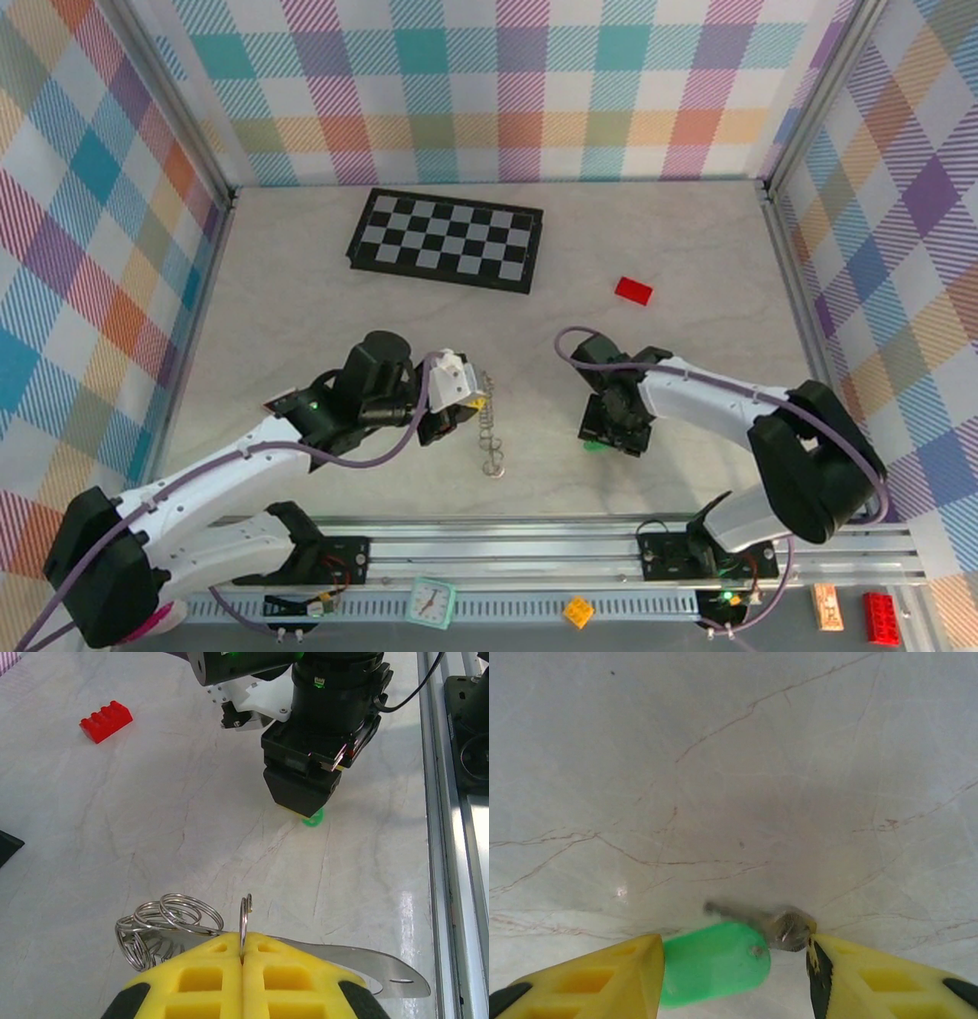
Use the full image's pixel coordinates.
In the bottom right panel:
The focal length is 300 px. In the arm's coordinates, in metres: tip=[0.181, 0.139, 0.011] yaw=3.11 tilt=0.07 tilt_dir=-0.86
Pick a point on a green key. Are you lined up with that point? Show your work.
Green key: pixel (711, 966)
Going straight down, the gripper lands at: (734, 950)
Error right in the picture ≈ -0.008 m
Error up in the picture ≈ -0.005 m
Picture right, in the arm's axes = (cos(yaw), sin(yaw)) = (cos(3.11), sin(3.11)) = (-1.000, 0.032)
Picture up, in the arm's axes = (-sin(yaw), cos(yaw)) = (-0.032, -1.000)
Move = error right · picture right + error up · picture up = -0.008 · (-1.000, 0.032) + (-0.005) · (-0.032, -1.000) = (0.008, 0.005) m
Goal = tip + move = (0.181, 0.139) + (0.008, 0.005) = (0.189, 0.144) m
Length of the move = √(0.008² + 0.005²) = 0.009 m
Lined up (within 0.02 m)? 0.009 < 0.02, so yes
